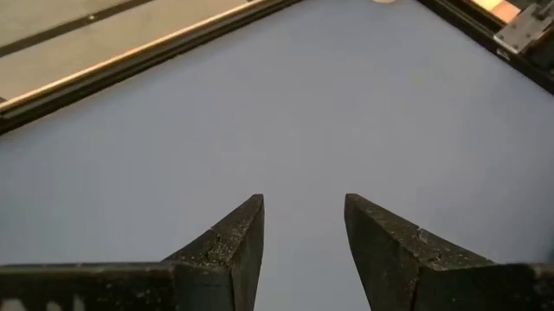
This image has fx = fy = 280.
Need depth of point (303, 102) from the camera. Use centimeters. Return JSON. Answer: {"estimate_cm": 40.7}
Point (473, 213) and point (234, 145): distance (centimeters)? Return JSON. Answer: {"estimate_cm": 32.1}
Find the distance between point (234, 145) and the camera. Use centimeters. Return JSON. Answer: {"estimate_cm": 35.9}
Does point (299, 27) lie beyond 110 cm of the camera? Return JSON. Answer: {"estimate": false}
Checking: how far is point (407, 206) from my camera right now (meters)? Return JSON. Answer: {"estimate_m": 0.350}
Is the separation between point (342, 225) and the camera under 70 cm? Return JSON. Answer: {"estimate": true}
